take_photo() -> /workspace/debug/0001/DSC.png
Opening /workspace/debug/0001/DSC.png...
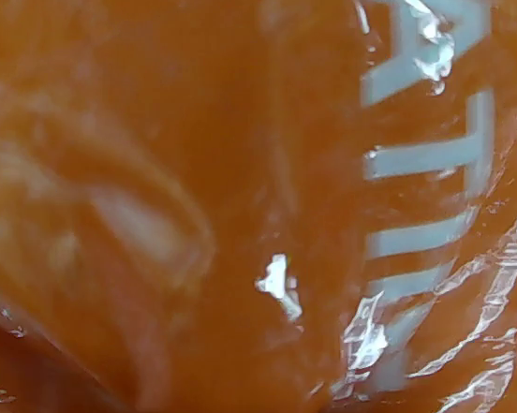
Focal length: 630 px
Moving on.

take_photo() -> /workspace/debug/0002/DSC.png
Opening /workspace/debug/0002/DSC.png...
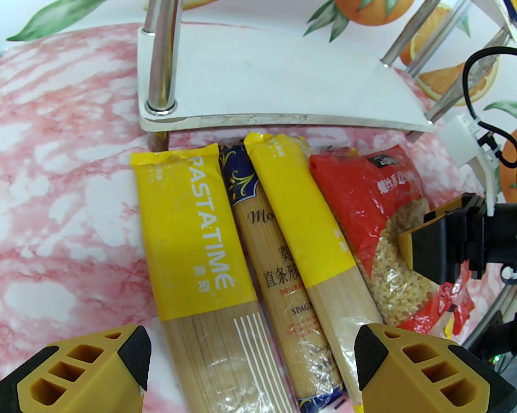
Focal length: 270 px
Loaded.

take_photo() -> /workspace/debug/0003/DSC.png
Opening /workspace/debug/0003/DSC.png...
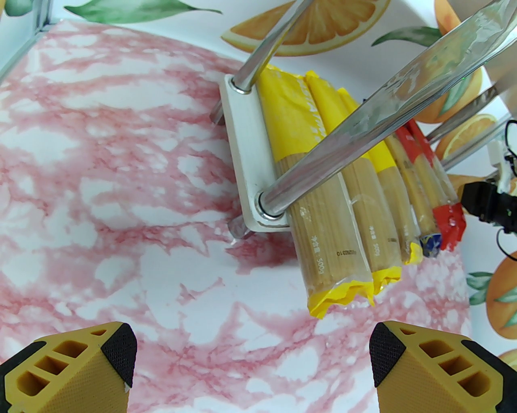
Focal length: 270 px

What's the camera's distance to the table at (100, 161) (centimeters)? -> 25.1 cm
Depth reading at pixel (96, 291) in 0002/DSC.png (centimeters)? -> 19.9 cm
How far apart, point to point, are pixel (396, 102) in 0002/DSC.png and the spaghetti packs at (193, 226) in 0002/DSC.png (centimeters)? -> 37.7 cm
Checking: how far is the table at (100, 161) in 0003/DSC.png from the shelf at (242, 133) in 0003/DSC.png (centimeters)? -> 15.2 cm
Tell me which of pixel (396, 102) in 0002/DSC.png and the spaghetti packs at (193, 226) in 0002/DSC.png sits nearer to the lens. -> The spaghetti packs at (193, 226) in 0002/DSC.png
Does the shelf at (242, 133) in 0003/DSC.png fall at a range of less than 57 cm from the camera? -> Yes
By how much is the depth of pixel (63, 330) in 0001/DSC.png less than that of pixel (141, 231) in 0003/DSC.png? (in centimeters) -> 16.1 cm
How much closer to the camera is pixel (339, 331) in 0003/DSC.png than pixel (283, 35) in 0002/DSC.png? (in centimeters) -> 6.2 cm
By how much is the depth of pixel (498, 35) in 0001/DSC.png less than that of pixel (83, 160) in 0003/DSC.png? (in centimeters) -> 16.8 cm
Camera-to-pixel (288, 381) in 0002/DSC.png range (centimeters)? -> 19.9 cm
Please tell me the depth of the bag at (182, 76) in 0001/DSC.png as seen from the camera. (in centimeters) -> 7.6 cm
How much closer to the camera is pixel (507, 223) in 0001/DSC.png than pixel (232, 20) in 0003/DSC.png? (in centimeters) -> 31.8 cm
